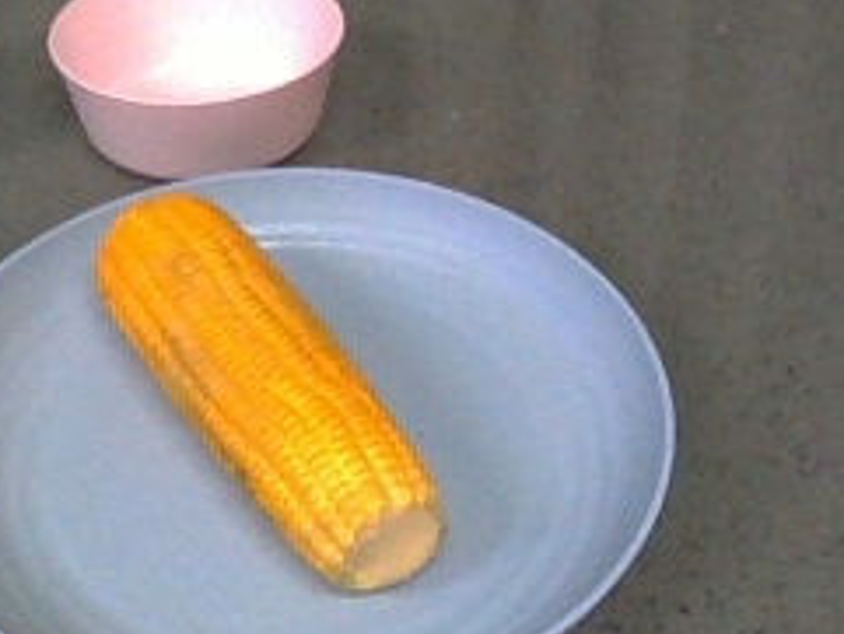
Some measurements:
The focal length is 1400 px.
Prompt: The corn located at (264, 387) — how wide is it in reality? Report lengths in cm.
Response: 4.5 cm

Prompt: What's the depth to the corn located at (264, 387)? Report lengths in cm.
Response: 38.3 cm

